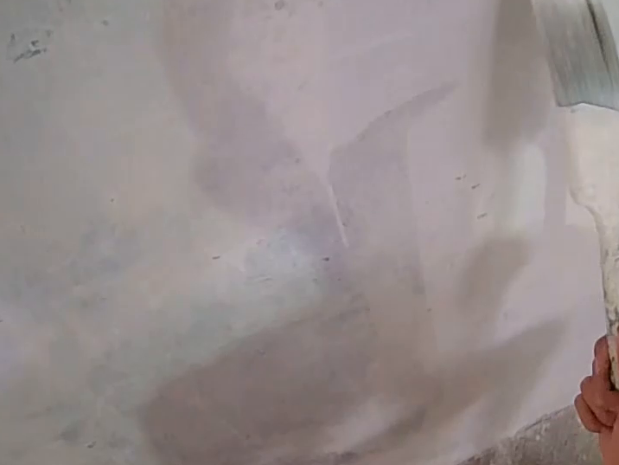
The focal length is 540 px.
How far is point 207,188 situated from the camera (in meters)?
0.28

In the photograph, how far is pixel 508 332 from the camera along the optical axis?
543mm

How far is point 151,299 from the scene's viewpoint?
1.064 ft

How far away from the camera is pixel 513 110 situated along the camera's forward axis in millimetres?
322

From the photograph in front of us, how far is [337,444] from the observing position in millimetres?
593

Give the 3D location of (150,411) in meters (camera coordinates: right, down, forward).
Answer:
(-0.133, 0.139, 0.403)

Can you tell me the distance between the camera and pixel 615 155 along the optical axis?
0.844 ft

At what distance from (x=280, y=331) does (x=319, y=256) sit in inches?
2.98

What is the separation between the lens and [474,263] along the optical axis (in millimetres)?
432

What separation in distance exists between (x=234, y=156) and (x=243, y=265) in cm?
8.5

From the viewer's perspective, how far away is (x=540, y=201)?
403 mm

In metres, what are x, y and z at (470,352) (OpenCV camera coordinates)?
(0.172, 0.126, 0.542)

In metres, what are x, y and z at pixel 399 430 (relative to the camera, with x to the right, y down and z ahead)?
(0.110, 0.245, 0.627)

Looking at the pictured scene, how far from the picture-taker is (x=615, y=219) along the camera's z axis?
269 millimetres

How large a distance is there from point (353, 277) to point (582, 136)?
7.67 inches
